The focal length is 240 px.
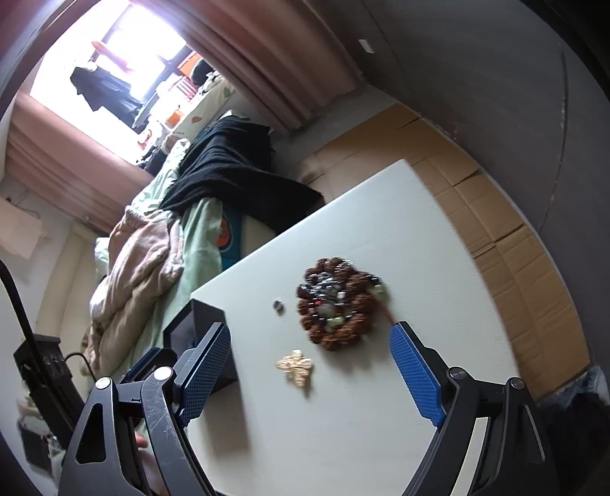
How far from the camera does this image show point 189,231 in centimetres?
56.5

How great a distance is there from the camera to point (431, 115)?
724mm

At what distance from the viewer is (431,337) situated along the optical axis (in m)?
0.160

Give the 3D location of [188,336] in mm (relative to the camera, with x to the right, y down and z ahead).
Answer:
(-199, 123, 341)

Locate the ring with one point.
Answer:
(278, 304)

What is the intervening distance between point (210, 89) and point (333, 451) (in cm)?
175.3

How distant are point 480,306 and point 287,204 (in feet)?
2.687

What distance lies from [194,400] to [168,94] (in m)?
2.472

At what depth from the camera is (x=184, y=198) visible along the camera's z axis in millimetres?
650

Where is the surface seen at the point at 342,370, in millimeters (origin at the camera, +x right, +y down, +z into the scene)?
(31, 97, 195)

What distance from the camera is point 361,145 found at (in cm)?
98.9

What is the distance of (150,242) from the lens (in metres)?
0.545

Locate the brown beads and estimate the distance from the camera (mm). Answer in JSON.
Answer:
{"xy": [337, 305], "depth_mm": 215}

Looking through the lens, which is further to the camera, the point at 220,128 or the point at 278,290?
the point at 220,128

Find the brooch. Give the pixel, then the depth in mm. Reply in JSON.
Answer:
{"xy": [295, 368], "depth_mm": 222}

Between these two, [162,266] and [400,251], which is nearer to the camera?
[400,251]

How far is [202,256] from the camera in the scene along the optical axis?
523mm

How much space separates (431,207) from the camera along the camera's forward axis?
201 mm

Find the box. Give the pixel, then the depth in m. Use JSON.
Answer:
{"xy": [206, 320], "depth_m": 0.288}

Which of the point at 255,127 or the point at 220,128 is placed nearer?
the point at 220,128

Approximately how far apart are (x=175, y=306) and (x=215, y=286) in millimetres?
163
